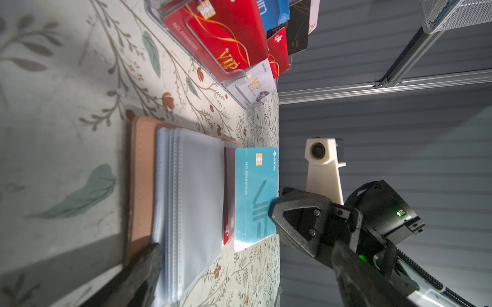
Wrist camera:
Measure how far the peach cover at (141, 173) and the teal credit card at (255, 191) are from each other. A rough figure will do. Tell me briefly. The peach cover at (141, 173) and the teal credit card at (255, 191) are 0.10 metres apart.
